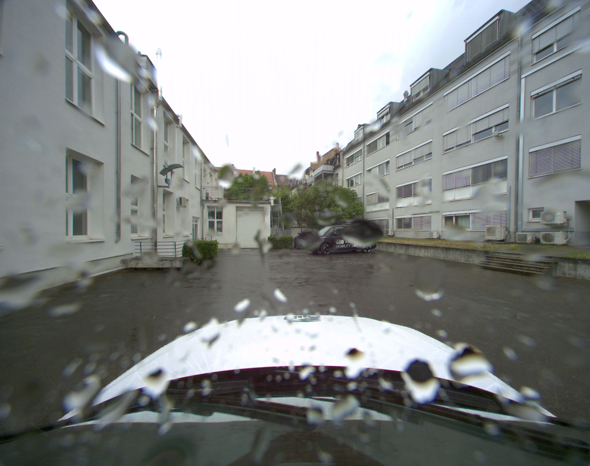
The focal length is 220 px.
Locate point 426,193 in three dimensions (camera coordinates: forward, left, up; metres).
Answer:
(18.92, -10.93, 3.26)

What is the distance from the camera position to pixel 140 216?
9663 millimetres

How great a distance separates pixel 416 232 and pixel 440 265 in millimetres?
11276

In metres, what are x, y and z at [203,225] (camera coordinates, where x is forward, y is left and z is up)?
(18.57, 8.02, 0.48)

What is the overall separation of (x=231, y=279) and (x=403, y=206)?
17306mm

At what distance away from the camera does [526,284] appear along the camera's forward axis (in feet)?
20.1

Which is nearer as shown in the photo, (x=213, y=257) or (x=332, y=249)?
(x=213, y=257)

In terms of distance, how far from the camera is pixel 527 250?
8641mm

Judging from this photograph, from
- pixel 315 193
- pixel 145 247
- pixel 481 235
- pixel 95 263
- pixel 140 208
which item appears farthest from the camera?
pixel 315 193

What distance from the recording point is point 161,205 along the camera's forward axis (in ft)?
36.0

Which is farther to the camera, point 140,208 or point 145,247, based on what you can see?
point 140,208

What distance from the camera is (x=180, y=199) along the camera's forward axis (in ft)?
42.2

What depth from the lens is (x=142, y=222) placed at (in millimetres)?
9685

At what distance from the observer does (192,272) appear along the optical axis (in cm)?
875

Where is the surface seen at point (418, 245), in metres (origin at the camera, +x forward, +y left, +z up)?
(12.75, -6.88, -0.81)

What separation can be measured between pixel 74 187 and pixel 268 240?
40.3ft

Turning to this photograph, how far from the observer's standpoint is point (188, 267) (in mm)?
7829

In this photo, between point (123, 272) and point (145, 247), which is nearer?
point (123, 272)

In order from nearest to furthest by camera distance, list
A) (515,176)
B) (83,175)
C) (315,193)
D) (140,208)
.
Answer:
1. (83,175)
2. (140,208)
3. (515,176)
4. (315,193)

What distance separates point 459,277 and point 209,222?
20.2 m

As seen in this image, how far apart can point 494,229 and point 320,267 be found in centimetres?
1225

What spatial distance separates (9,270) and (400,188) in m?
24.9

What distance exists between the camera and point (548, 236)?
11141 millimetres
